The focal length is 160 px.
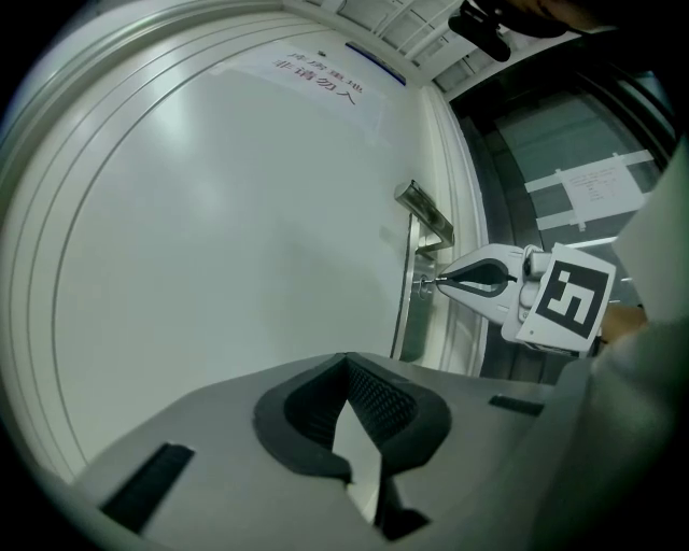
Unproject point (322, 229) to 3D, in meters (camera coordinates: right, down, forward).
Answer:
(-0.027, -0.050, 0.179)

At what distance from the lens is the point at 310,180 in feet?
0.581

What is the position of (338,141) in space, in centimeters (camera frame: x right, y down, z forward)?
(-1.1, -19.9, 20.4)

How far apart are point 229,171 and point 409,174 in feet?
0.994

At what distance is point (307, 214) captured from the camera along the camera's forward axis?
17.2 centimetres

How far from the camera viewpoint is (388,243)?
228mm

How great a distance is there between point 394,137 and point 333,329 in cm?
38.9

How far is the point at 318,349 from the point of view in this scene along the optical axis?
0.531 feet

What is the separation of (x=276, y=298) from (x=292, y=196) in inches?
4.37

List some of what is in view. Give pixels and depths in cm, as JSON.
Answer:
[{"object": "key", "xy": [431, 283], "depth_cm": 25.2}]

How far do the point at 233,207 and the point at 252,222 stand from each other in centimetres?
2.5

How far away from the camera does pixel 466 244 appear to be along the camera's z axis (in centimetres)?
29.0

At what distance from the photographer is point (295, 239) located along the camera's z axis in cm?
16.3

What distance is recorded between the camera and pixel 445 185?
0.315 meters

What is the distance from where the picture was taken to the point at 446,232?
0.661ft

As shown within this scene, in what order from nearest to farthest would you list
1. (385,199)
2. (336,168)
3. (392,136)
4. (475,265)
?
(475,265)
(336,168)
(385,199)
(392,136)

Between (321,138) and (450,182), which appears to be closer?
(321,138)

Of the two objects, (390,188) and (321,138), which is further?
(390,188)
